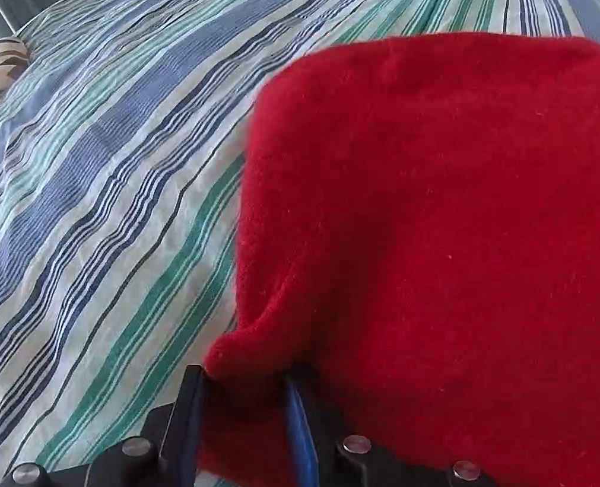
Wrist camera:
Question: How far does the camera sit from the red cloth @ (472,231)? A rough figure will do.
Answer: 0.11 m

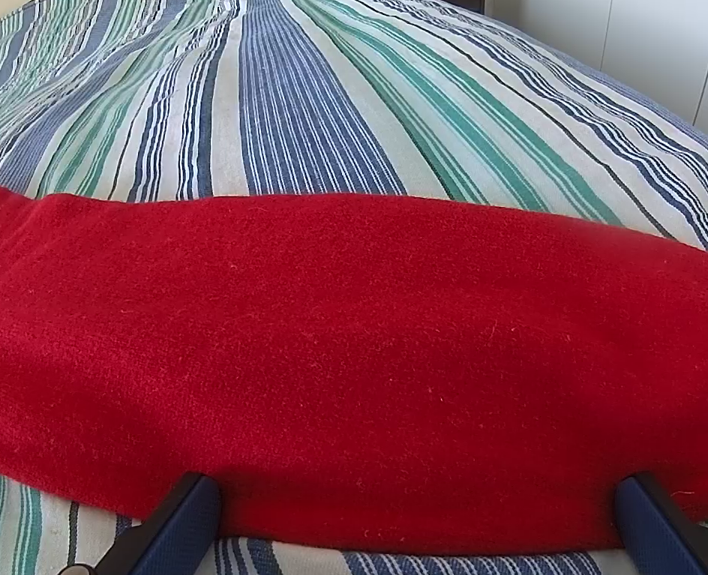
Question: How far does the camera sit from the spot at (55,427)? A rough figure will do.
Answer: 0.10 m

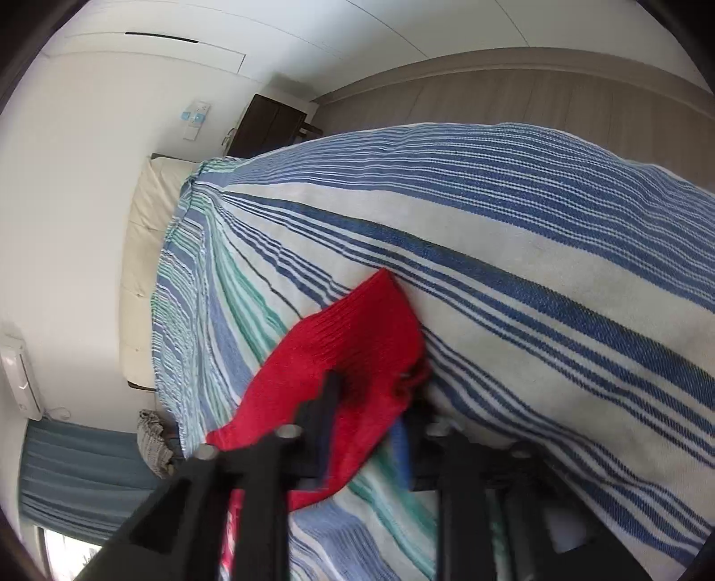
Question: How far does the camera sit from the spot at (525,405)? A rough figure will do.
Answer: 0.06 m

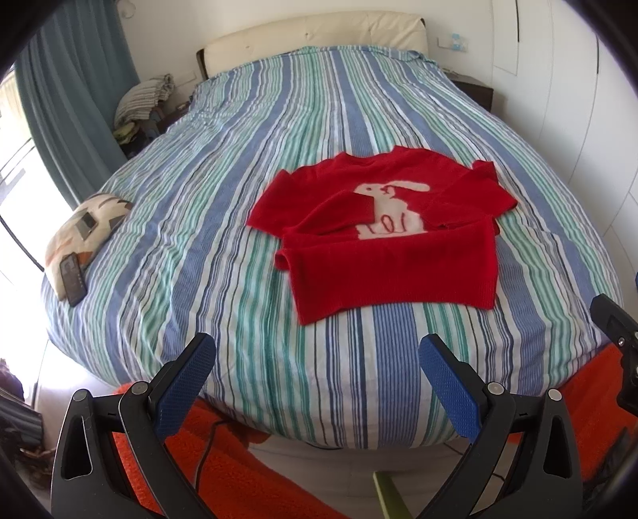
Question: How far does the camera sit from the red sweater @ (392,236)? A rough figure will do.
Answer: 0.36 m

